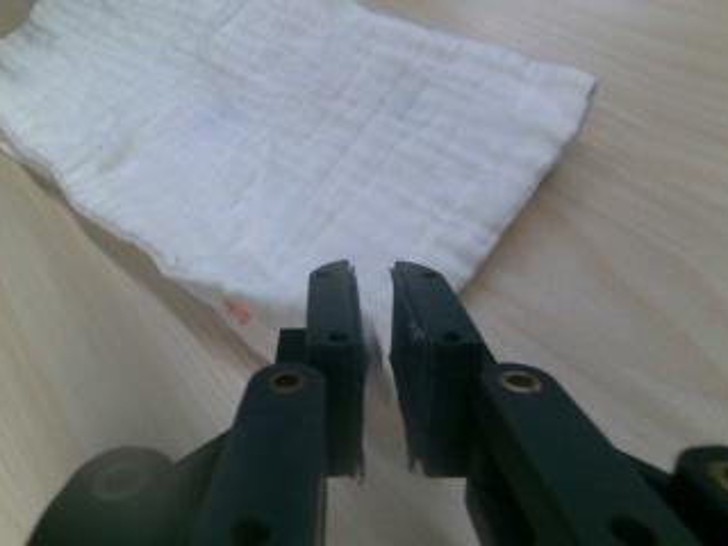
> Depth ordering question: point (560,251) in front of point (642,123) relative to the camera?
Yes.
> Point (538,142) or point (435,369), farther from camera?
Point (538,142).
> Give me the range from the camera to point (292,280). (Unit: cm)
~14.2 centimeters.
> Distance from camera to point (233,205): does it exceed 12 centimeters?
Yes.
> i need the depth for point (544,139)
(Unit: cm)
~16.0 centimeters.
